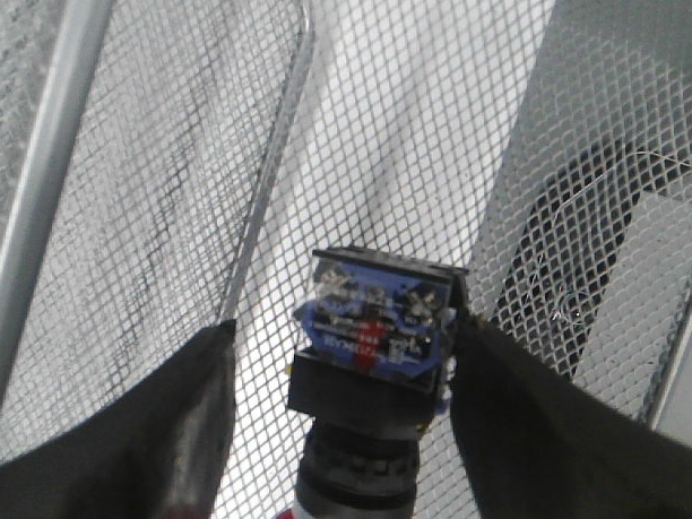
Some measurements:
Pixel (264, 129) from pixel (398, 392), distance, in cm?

15.2

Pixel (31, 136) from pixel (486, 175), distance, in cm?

19.3

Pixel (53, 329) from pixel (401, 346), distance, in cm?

19.4

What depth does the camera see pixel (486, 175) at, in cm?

24.5

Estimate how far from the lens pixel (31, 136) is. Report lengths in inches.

3.5

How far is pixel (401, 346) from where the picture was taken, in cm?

13.2

